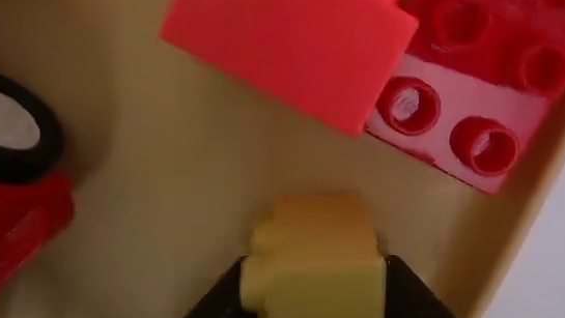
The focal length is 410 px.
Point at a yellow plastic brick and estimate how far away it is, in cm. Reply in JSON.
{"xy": [312, 284], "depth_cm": 6.5}
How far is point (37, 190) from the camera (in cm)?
7.6
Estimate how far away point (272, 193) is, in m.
0.094
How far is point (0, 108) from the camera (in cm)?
7.6
